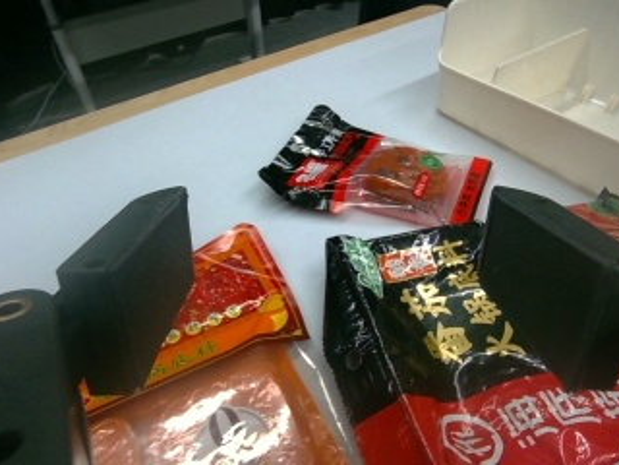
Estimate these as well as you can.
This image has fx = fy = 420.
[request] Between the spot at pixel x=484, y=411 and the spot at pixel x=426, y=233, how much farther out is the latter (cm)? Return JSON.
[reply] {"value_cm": 7.0}
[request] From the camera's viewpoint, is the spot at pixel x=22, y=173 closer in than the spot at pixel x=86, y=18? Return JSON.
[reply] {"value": true}
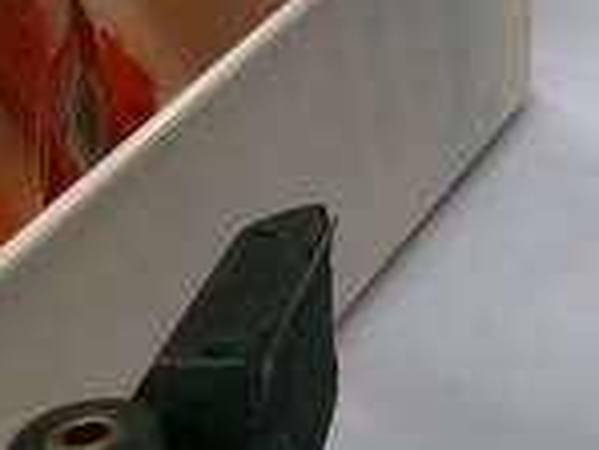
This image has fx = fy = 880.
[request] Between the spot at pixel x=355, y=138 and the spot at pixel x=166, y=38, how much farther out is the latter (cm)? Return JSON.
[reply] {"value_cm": 8.7}
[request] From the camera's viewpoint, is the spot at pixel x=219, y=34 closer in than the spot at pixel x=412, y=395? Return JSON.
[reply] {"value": false}
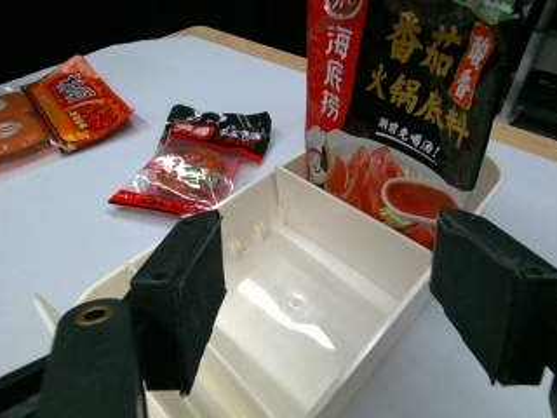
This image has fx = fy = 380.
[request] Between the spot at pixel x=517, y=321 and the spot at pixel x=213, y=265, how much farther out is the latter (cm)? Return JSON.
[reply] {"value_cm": 2.3}
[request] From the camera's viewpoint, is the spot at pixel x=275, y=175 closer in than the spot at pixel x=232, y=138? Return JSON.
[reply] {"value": true}
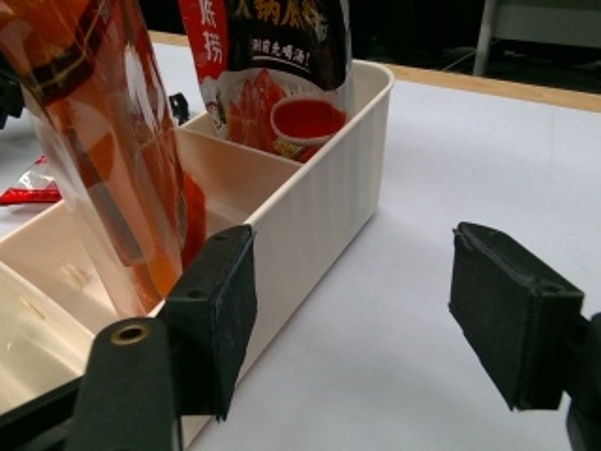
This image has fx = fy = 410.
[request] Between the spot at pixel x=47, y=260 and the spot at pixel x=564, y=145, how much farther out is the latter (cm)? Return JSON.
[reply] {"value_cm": 7.1}
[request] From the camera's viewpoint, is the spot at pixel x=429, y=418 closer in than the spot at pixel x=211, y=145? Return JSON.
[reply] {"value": true}
